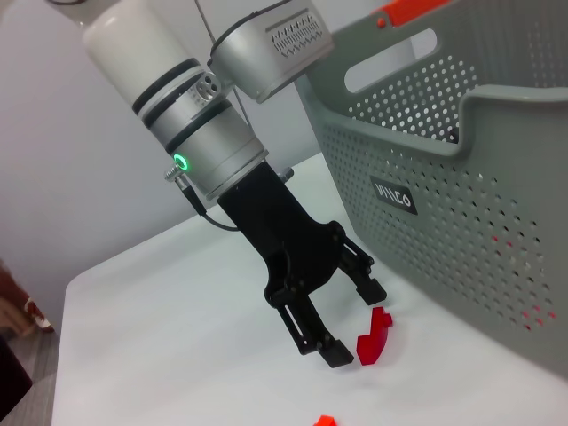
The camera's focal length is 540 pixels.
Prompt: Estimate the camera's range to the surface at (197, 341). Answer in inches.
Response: 20.3 in

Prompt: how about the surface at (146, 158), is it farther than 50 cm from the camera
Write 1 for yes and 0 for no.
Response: 1

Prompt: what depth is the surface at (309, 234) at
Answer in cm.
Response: 37.7 cm

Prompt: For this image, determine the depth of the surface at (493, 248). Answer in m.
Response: 0.309 m

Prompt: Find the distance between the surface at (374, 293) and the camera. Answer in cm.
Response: 44.8 cm

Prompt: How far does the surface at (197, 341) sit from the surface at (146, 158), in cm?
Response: 34.5 cm

